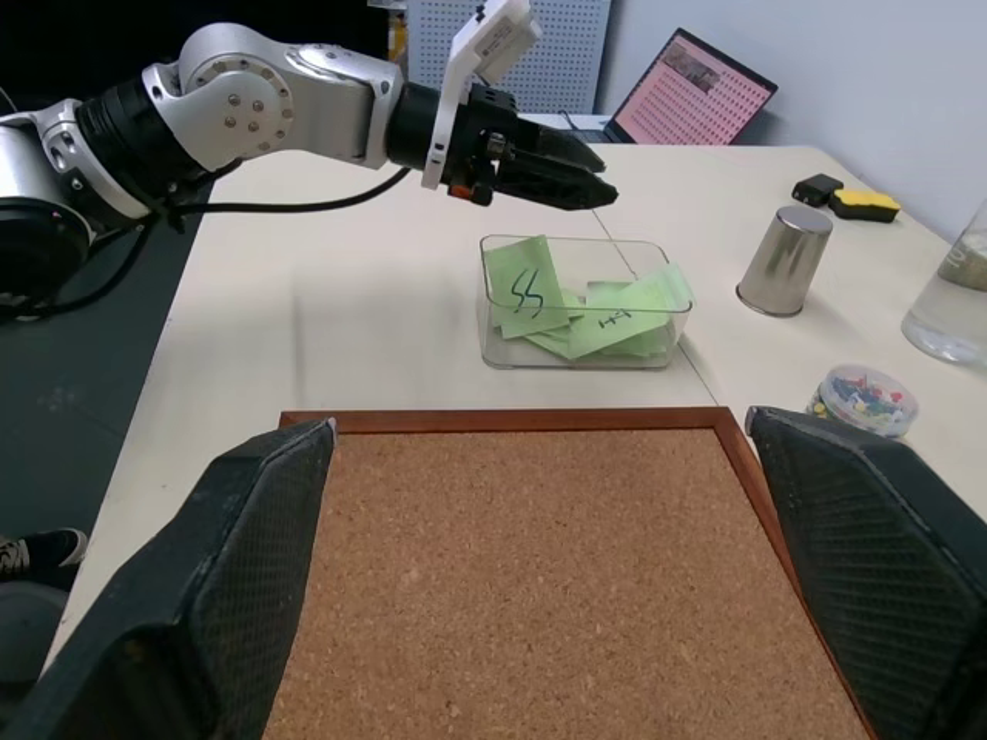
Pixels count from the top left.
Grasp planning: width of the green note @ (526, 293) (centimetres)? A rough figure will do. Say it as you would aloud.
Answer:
Five centimetres
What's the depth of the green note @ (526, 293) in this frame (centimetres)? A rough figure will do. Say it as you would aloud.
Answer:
Forty-five centimetres
